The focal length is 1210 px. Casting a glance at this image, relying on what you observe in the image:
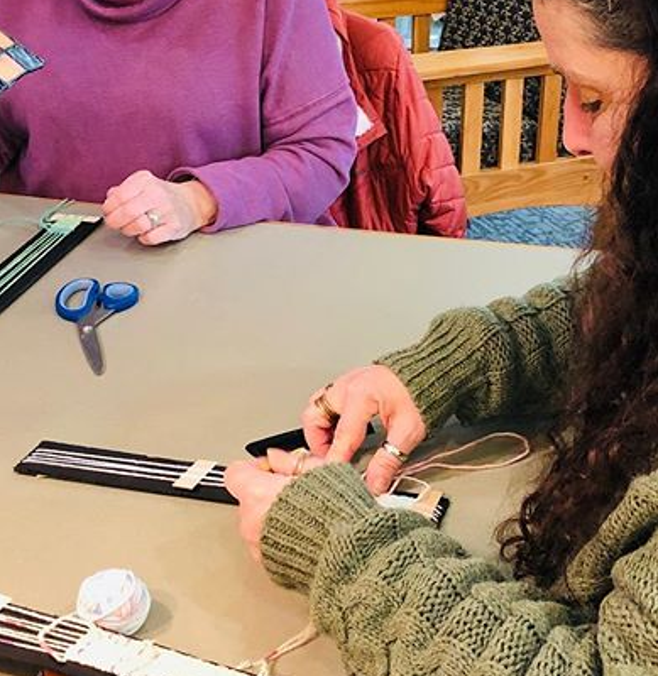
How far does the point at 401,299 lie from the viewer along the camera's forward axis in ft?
4.39

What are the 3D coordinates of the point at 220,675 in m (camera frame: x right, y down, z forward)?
(-0.07, 0.23, 0.84)

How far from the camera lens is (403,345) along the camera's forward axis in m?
1.24

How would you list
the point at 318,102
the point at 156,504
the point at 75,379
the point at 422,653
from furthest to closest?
the point at 318,102 → the point at 75,379 → the point at 156,504 → the point at 422,653

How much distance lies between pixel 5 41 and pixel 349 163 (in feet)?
2.92

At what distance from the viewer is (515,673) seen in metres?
0.78

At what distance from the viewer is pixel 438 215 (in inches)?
75.7

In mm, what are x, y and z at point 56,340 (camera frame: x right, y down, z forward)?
(-285, 2, 1288)

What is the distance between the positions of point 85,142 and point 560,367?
2.70 ft

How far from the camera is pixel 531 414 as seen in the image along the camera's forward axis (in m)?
1.17

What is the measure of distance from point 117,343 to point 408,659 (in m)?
0.59

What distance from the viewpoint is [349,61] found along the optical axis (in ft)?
6.21

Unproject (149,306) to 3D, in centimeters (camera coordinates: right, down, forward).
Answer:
(-20, -4, 136)

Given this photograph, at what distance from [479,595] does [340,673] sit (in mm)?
117

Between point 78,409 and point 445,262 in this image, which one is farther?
point 445,262

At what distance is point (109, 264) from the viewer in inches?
57.3

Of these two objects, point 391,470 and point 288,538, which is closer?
point 288,538

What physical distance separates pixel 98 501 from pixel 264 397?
21 centimetres

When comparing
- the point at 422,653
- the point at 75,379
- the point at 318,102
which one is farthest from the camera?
the point at 318,102

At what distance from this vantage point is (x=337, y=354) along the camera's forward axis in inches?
49.0

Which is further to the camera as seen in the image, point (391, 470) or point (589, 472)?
point (391, 470)

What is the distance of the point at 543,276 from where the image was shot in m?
1.37

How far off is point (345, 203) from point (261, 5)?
16.1 inches
